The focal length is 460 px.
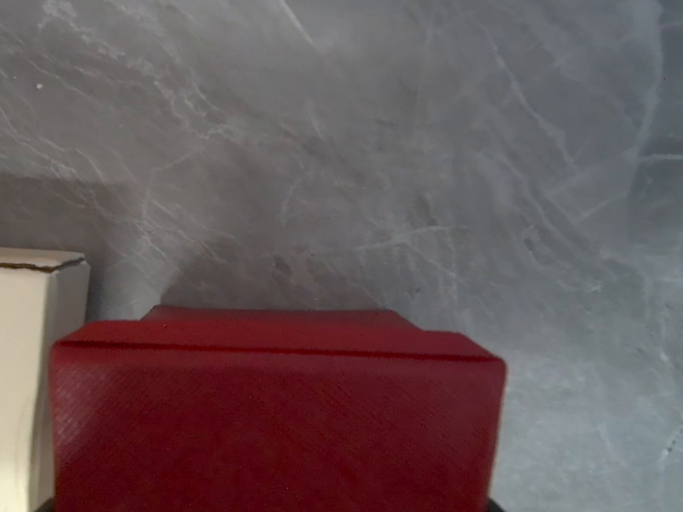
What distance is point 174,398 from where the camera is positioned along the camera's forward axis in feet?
0.254

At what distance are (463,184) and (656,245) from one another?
0.069 metres

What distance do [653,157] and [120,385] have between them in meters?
0.179

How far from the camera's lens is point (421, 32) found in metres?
0.158

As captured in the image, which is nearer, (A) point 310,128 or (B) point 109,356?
(B) point 109,356

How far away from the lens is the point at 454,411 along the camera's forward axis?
0.281ft

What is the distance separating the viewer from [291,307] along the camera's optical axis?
15.8cm

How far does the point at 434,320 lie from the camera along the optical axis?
16.6 cm

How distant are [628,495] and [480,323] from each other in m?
0.080

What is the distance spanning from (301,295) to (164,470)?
3.35 inches

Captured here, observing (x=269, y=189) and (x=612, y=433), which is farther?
(x=612, y=433)

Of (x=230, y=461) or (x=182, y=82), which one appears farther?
(x=182, y=82)

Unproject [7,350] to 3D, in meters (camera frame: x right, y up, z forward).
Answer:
(-0.087, -0.023, 0.109)

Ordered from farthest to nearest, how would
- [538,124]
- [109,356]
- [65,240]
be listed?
[538,124] > [65,240] > [109,356]

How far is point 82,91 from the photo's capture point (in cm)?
14.1

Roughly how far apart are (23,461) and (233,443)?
7.5cm

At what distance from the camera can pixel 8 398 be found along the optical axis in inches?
4.31

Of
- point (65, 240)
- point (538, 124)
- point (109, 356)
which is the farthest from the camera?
point (538, 124)

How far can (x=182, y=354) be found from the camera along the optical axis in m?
0.078

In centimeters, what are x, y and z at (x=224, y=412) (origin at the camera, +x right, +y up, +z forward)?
(-2.1, -2.6, 7.9)

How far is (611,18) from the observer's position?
168 millimetres

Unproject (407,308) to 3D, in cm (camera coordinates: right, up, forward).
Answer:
(2.1, -1.7, 16.4)

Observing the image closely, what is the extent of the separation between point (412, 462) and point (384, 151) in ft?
0.326
